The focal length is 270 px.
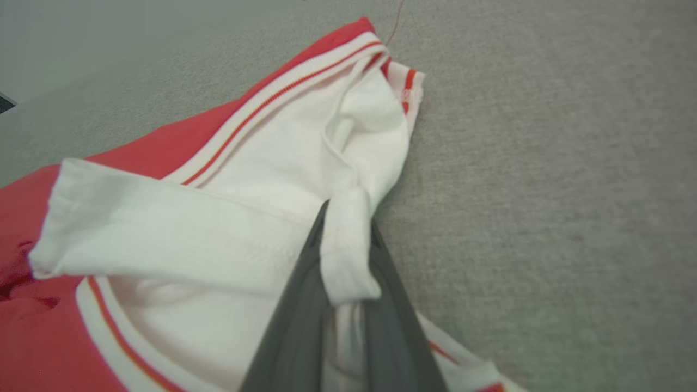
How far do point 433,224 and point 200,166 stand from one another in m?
0.10

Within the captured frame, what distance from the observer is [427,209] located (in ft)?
0.31

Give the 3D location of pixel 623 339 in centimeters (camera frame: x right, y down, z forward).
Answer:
(7.3, 3.8, 6.5)

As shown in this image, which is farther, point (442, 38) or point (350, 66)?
point (442, 38)

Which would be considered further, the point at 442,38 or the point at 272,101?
the point at 442,38

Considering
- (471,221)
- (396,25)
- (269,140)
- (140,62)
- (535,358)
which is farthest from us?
(140,62)

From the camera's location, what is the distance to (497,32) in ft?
0.44

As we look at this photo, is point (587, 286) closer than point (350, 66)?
Yes

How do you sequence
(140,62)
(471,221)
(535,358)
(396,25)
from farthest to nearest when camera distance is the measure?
(140,62) → (396,25) → (471,221) → (535,358)

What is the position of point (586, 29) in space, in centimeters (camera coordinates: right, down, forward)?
(11.5, -7.8, 12.0)

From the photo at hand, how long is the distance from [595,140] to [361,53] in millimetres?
94

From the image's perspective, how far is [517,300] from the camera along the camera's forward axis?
75mm

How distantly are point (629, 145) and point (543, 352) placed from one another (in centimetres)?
7.8

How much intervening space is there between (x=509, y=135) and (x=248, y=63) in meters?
0.17

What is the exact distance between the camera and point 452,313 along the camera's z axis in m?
0.08

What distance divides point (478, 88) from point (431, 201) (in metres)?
0.06

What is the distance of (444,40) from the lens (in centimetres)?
14.1

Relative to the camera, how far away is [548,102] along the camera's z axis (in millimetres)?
104

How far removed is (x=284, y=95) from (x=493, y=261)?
0.10m

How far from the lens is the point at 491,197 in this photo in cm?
9.1

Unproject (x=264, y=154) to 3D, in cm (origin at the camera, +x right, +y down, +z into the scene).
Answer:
(-3.3, -1.6, 10.9)

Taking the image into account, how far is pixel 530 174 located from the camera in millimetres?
92

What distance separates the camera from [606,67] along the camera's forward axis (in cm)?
10.6
